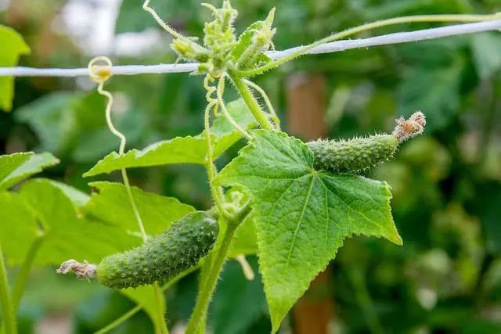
From where this photo was taken, how far away is the cucumber leaf at 124,213? Give it in centimetres. Leave out the unit.
=> 52.0
I'd like the distance from the camera to the point at 127,159. Give it in centimetres. Leave out the unit.
=> 45.8
Let me know the depth of the large green leaf at 181,146. Give it in centimetres. Leave out the unit.
=> 46.3
